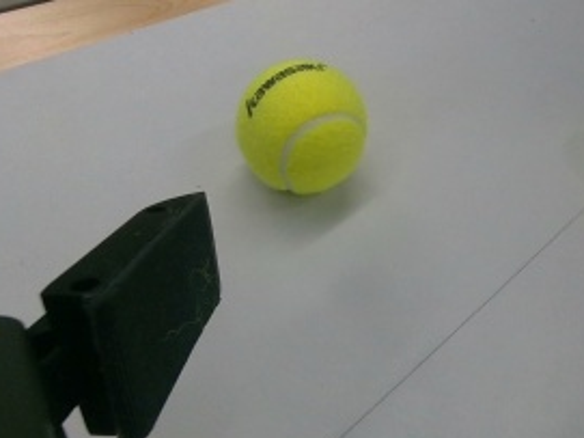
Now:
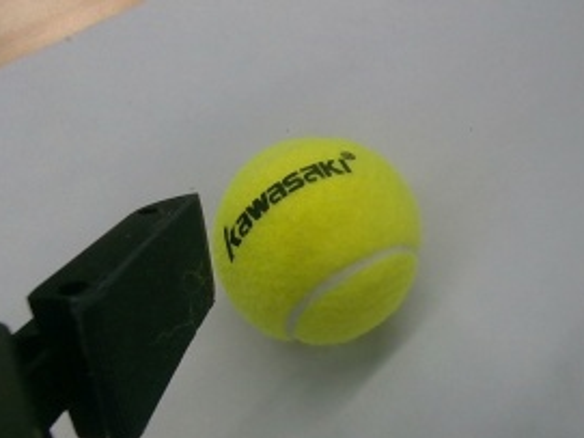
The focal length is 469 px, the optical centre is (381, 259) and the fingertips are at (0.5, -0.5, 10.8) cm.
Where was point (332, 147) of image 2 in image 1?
[312, 61]
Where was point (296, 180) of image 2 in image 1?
[291, 70]
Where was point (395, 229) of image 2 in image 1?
[349, 104]
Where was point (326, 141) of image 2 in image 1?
[308, 59]
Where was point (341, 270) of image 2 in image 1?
[316, 119]
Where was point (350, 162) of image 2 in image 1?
[323, 67]
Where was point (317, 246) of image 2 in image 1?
[303, 102]
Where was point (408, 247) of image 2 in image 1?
[358, 120]
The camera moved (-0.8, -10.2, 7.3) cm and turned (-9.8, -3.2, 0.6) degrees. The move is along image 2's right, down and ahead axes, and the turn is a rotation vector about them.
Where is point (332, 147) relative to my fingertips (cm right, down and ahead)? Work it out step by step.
Same point in image 1: (312, 61)
Lens distortion: small
Corrected for the turn = (312, 61) rotated by (9.8, 3.2, -0.6) degrees = (331, -39)
Disparity in y = -39 - 147 = -186 px
Pixels from centre = -39 - 259 = -298 px
Depth = (focal length * move down - pixels from centre * move ahead) / disparity = (469 * (-10.2) - (-298) * 7.3) / (-186) = (-4783.8 - (-2175.4)) / (-186) = -2608.4 / (-186) = 14.0 cm
Right of the camera = (x - centre x) * depth / focal length = (332 - 381) * 14.0 / 469 = -1.5 cm
Down from the camera = (y - centre y) * depth / focal length = (147 - 259) * 14.0 / 469 = -3.3 cm
From the fingertips = (right, down, depth) - fingertips = (-1.5, -3.3, 14.0) - (0.5, -0.5, 10.8) = (-2.0, -2.8, 3.2) cm
Is that point where the fingertips would close? no
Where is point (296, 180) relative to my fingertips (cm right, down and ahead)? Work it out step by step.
Same point in image 1: (291, 70)
Lens distortion: small
Corrected for the turn = (291, 70) rotated by (9.8, 3.2, -0.6) degrees = (309, -28)
Disparity in y = -28 - 180 = -208 px
Pixels from centre = -28 - 259 = -287 px
Depth = (focal length * move down - pixels from centre * move ahead) / disparity = (469 * (-10.2) - (-287) * 7.3) / (-208) = (-4783.8 - (-2095.1)) / (-208) = -2688.7 / (-208) = 12.9 cm
Right of the camera = (x - centre x) * depth / focal length = (296 - 381) * 12.9 / 469 = -2.3 cm
Down from the camera = (y - centre y) * depth / focal length = (180 - 259) * 12.9 / 469 = -2.2 cm
From the fingertips = (right, down, depth) - fingertips = (-2.3, -2.2, 12.9) - (0.5, -0.5, 10.8) = (-2.8, -1.7, 2.1) cm
Is that point where the fingertips would close? no
